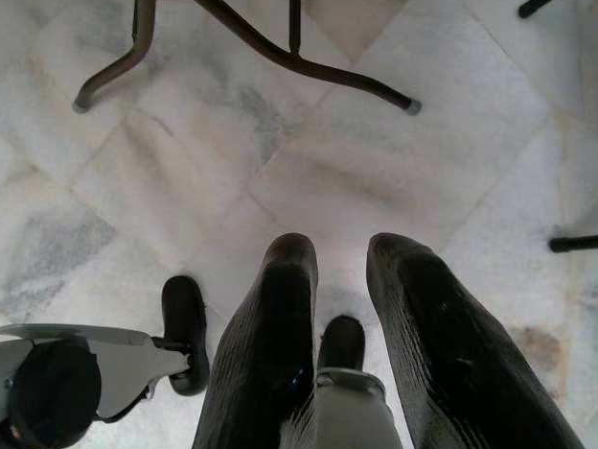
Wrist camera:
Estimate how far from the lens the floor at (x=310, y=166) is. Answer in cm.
68.7 centimeters
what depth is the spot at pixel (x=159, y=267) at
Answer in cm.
69.2 centimeters
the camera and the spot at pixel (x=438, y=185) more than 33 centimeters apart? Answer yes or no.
yes
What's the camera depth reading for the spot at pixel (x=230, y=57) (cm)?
73.1 centimeters
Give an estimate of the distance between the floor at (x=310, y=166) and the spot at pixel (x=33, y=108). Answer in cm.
56.7 centimeters
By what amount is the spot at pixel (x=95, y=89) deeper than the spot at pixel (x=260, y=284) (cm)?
58.7 centimeters
